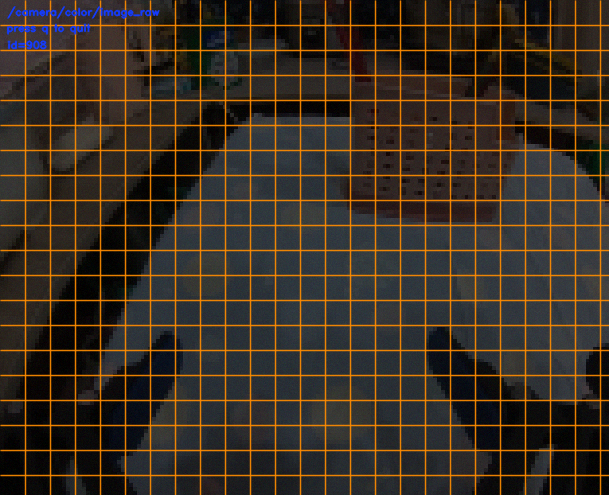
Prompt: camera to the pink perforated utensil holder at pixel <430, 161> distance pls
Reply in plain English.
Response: Depth: 26.8 cm.

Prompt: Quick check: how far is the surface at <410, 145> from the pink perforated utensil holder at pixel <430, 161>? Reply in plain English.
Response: I get 2.6 cm.

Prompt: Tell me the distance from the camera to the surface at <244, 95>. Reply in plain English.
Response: Close to 59.0 cm.

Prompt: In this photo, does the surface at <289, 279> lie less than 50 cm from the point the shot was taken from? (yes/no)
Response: yes

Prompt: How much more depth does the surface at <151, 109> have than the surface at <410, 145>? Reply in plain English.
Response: 26.3 cm behind.

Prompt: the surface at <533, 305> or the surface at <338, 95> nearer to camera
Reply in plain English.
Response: The surface at <533, 305> is the nearer one.

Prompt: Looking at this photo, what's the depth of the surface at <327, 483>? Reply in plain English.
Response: Its depth is about 16.0 cm.

